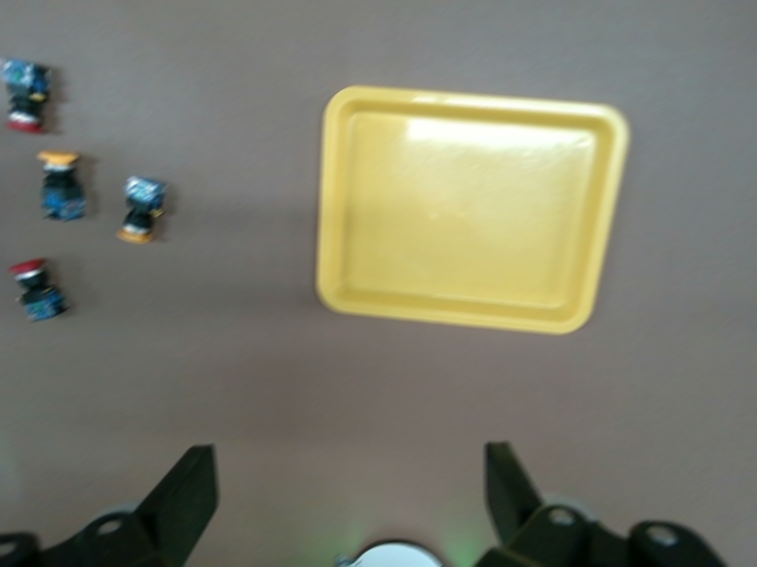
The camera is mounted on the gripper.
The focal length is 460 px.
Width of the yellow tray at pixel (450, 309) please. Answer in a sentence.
The yellow tray at pixel (450, 309) is approximately 33.4 centimetres in width.

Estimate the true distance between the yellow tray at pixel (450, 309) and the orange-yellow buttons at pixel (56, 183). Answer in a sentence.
The distance separating the yellow tray at pixel (450, 309) and the orange-yellow buttons at pixel (56, 183) is roughly 50.4 centimetres.

